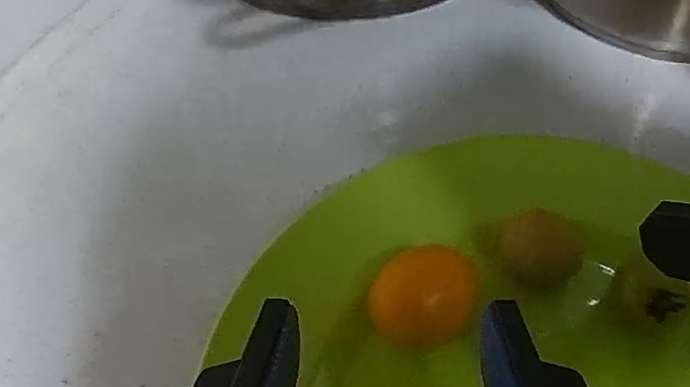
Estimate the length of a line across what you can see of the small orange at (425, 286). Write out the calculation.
Real size ≈ 3.4 cm
Opposite edges: (405, 347), (439, 245)
Size in the image = sqrt((439 - 405)^2 + (347 - 245)^2) = 108 px
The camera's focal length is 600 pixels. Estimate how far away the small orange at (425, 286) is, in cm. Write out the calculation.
Depth = focal length * real size / size in the image = 600 * 3.4 / 108 = 18.9 cm
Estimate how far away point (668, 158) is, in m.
0.250
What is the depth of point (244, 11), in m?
0.319
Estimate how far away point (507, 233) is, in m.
0.199
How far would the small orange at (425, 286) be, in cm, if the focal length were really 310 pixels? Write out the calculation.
Depth = focal length * real size / size in the image = 310 * 3.4 / 108 = 9.8 cm
